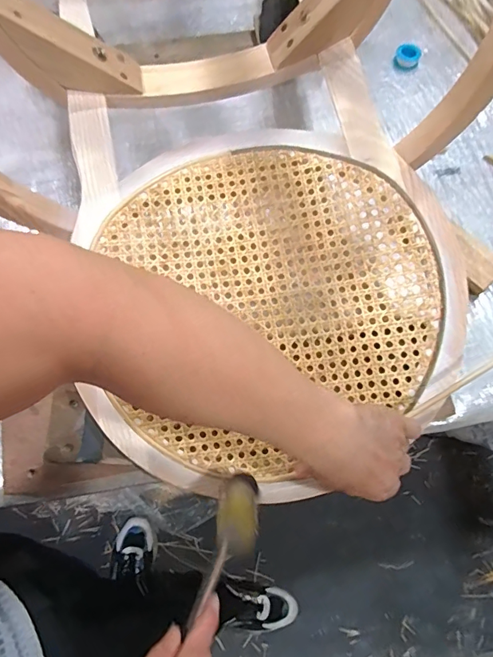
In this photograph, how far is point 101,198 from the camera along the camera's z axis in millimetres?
534

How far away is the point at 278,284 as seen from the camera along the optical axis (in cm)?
52.3

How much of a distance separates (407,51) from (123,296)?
0.788 m

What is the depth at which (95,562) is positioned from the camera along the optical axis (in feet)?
3.693

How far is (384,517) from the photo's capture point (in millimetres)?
1222

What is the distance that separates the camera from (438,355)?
48.4 cm

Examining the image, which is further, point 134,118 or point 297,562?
point 297,562

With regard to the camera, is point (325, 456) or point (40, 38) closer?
point (325, 456)

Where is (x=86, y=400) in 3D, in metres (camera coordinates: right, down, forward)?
(-0.172, 0.079, 0.472)

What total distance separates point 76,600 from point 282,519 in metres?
0.743

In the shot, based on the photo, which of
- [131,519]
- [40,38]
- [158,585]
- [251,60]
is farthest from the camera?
[131,519]

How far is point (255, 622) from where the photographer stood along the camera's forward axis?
106.0 centimetres

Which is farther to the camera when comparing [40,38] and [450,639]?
[450,639]

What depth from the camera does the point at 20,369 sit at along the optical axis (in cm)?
19.8

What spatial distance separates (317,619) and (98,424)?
0.973 metres

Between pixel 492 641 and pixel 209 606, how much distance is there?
43.34 inches

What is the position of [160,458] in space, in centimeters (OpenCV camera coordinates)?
(-9.5, 14.5, 48.0)

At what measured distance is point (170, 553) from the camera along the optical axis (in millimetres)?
1162

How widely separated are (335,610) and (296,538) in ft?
0.660

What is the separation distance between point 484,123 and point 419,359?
45.8cm

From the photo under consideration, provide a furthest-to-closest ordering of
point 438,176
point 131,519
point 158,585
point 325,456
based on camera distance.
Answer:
point 131,519
point 158,585
point 438,176
point 325,456

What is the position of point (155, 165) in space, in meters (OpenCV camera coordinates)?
(-0.113, -0.200, 0.560)

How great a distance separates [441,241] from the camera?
50.1cm
